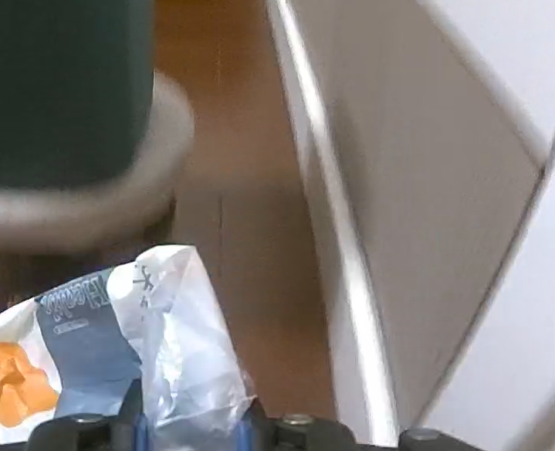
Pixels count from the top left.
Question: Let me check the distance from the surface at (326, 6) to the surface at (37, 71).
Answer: about 40.2 centimetres

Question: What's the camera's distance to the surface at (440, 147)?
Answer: about 32.6 centimetres

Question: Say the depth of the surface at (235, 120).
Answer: about 86.8 centimetres

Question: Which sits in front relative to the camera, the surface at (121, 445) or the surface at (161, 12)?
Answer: the surface at (121, 445)

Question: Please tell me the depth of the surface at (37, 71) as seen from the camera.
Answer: about 35.8 centimetres

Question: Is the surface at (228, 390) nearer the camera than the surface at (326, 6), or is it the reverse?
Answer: the surface at (228, 390)

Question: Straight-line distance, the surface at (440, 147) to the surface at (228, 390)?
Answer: about 25.0 centimetres

